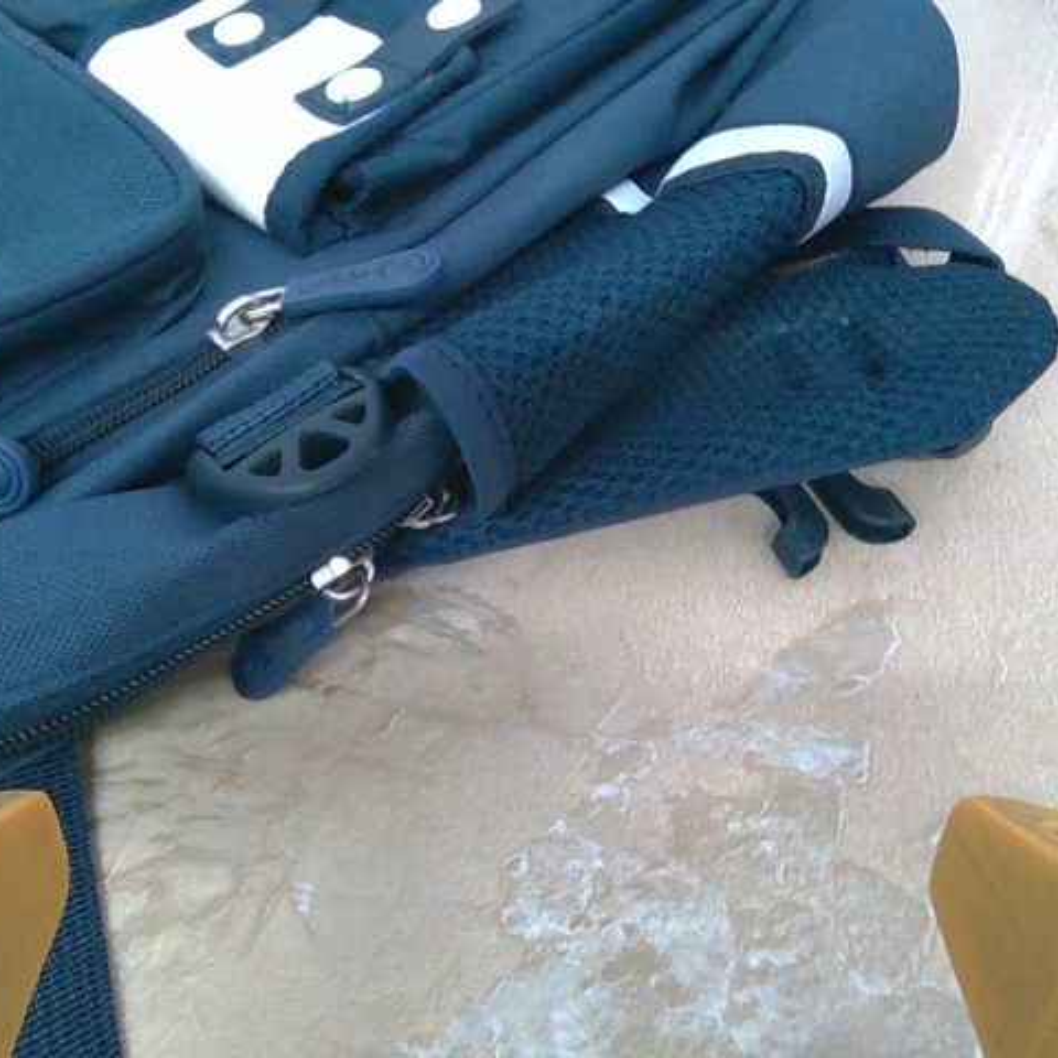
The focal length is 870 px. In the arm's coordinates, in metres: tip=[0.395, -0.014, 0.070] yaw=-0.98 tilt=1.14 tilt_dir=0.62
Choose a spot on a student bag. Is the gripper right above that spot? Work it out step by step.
Student bag: pixel (56, 574)
Spot straight below the gripper: (526, 958)
Offset right in the image: about -0.067 m
Offset up in the image: about 0.042 m
Image right, in the arm's axes = (cos(yaw), sin(yaw)) = (cos(-0.98), sin(-0.98)) = (0.557, -0.830)
Image up, in the arm's axes = (-sin(yaw), cos(yaw)) = (0.830, 0.557)
Move = offset right * image right + offset up * image up = -0.067 * (0.557, -0.830) + 0.042 * (0.830, 0.557) = (-0.002, 0.079) m
Goal = tip + move = (0.395, -0.014) + (-0.002, 0.079) = (0.393, 0.065) m
Length of the move = sqrt((-0.002)^2 + 0.079^2) = 0.079 m
Lined up (within 0.02 m)? 0.079 >= 0.02, so no
